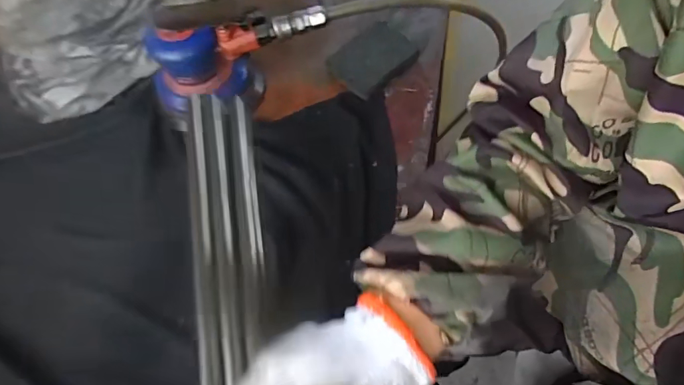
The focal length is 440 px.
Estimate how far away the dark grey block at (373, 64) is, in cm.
48.5
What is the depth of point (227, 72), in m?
0.412
